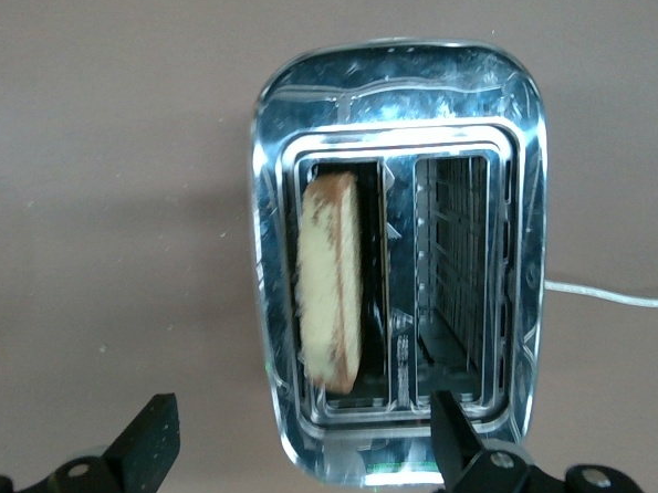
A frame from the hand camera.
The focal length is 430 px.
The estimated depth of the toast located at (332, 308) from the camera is 8.0 in.
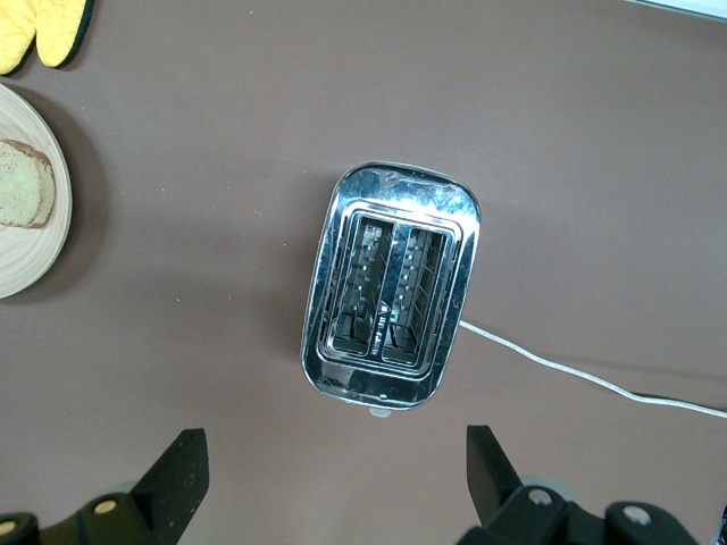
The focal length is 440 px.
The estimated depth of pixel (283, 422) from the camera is 25.5 in.
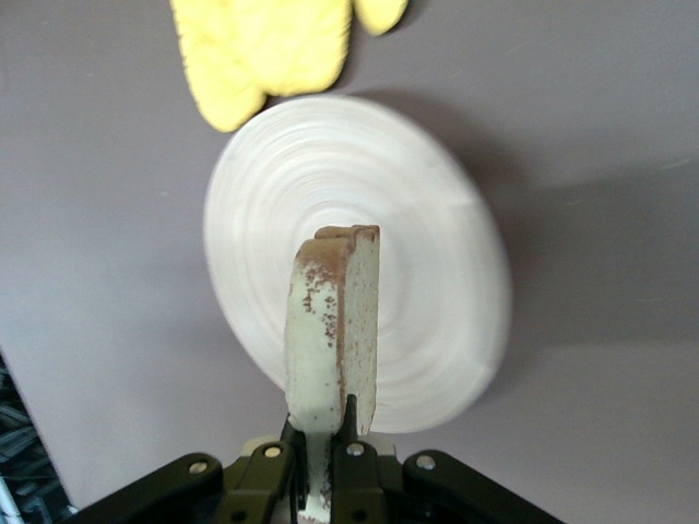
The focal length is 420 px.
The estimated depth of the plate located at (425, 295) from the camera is 13.4 in.
